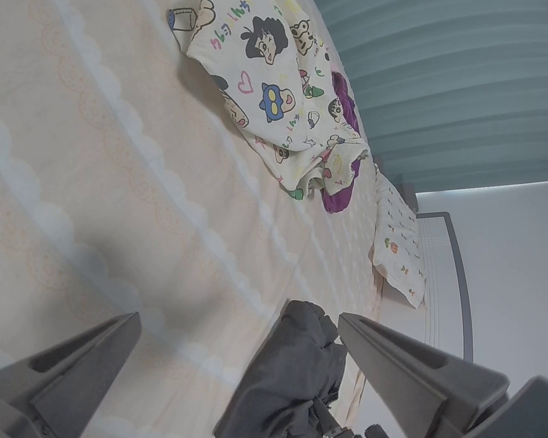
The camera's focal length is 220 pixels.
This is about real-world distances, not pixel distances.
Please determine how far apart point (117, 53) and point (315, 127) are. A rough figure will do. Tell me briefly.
approx 11 in
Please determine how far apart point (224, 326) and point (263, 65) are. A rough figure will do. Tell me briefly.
approx 10 in
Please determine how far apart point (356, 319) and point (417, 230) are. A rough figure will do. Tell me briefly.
approx 56 in
